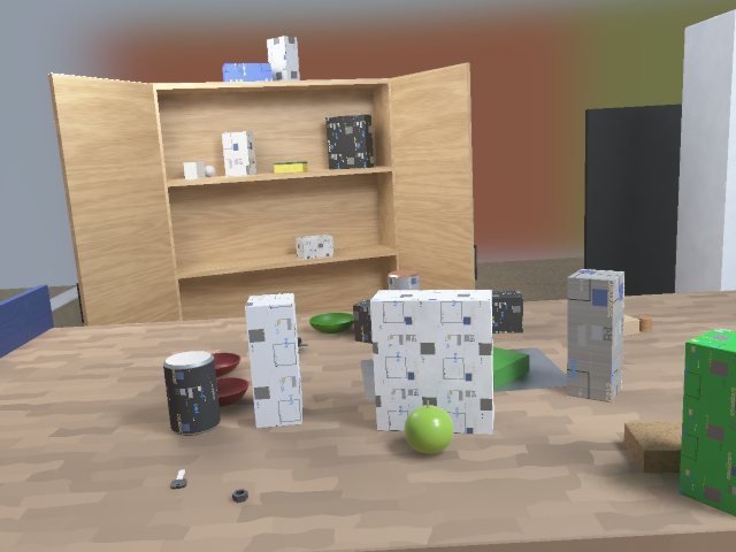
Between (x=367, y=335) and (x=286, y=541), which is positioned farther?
(x=367, y=335)

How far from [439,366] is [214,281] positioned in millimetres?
1718

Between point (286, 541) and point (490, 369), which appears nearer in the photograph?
point (286, 541)

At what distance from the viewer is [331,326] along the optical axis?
142.0 centimetres

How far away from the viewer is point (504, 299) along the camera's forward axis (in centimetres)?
137.0

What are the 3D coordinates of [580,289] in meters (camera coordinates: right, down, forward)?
(0.324, 0.020, 0.989)

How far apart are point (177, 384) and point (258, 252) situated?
62.75 inches

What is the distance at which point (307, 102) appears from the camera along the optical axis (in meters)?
2.475

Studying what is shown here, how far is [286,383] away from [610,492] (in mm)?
465

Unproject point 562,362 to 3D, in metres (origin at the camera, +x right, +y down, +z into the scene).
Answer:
(0.356, 0.159, 1.185)

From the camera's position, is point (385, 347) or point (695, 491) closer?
point (695, 491)

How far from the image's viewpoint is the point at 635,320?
51.99 inches

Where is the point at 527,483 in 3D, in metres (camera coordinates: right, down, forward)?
(0.191, 0.249, 0.778)

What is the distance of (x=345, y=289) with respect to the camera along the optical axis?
8.696ft

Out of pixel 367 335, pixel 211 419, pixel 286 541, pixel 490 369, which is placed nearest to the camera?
pixel 286 541

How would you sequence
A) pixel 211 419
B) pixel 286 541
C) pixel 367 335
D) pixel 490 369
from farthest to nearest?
pixel 367 335 > pixel 211 419 > pixel 490 369 > pixel 286 541

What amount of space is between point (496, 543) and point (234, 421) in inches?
18.95

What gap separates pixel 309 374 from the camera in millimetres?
1198

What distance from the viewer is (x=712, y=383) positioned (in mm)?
686

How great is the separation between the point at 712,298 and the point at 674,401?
0.704 m

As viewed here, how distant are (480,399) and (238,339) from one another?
70.1cm

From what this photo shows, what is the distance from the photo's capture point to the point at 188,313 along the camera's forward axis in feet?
8.094

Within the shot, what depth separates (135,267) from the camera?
81.36 inches
